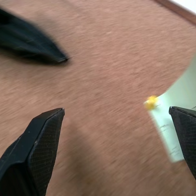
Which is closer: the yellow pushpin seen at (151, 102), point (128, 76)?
The yellow pushpin seen at (151, 102).
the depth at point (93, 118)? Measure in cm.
About 12.5 cm.
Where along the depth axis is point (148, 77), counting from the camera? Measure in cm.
About 14.8 cm.
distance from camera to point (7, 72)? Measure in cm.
About 14.9 cm.
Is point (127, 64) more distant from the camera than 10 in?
Nope.
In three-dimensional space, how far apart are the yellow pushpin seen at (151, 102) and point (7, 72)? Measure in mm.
About 131 mm.
